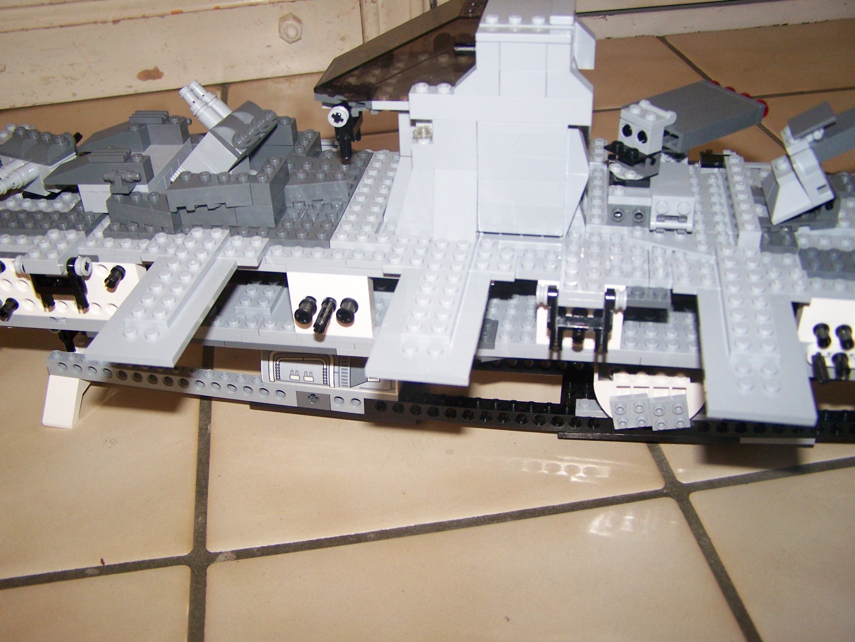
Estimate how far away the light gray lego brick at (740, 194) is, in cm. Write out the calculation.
Opposite edges: (736, 152), (751, 251)
Physical size: about 3.9 cm
Size in pixels = sqrt((751 - 736)^2 + (251 - 152)^2) = 100 px
Focal length: about 940 px
Distance from the camera = focal length * physical size / size in pixels = 940 * 3.9 / 100 = 36.7 cm
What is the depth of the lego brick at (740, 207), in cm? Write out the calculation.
Opposite edges: (736, 153), (751, 251)
Physical size: about 3.9 cm
Size in pixels = sqrt((751 - 736)^2 + (251 - 153)^2) = 99 px
Distance from the camera = focal length * physical size / size in pixels = 940 * 3.9 / 99 = 37.0 cm
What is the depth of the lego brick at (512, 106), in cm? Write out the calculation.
Opposite edges: (408, 101), (591, 110)
Physical size: about 6.5 cm
Size in pixels = sqrt((591 - 408)^2 + (110 - 101)^2) = 183 px
Distance from the camera = focal length * physical size / size in pixels = 940 * 6.5 / 183 = 33.4 cm
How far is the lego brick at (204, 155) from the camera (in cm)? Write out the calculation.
Opposite edges: (211, 133), (179, 171)
Physical size: about 2.2 cm
Size in pixels = sqrt((211 - 179)^2 + (171 - 133)^2) = 50 px
Distance from the camera = focal length * physical size / size in pixels = 940 * 2.2 / 50 = 41.4 cm
